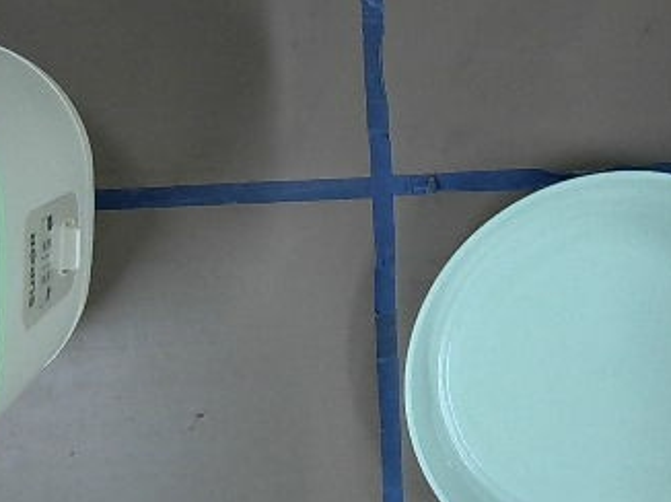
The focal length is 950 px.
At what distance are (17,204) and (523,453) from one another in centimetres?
27.1

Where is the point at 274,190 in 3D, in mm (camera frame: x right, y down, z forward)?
(-29, -29, 451)

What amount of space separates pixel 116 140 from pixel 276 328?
11.8 centimetres

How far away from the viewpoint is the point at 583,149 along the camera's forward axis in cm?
44.3

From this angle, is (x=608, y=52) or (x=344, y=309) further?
(x=344, y=309)

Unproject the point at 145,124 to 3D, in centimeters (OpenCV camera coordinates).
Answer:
(-8.9, -6.0, 44.7)

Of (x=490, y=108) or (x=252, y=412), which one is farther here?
(x=252, y=412)

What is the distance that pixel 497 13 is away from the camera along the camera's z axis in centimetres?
43.2

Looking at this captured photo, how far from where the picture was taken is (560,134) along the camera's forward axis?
1.450 ft

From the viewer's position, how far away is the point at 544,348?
0.454 m

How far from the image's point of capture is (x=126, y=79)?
44.3cm

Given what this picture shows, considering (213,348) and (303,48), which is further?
(213,348)

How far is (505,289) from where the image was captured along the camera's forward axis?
44.6cm

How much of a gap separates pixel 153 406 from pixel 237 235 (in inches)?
3.80

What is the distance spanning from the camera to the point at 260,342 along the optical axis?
46.6 cm

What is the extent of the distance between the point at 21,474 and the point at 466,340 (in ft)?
0.764

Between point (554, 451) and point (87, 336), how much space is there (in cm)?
23.4

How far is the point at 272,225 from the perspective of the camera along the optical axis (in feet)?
1.492

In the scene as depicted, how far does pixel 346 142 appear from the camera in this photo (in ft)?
1.462

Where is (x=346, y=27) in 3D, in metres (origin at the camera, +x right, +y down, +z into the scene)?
(0.005, -0.103, 0.435)

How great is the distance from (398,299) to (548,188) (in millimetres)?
90
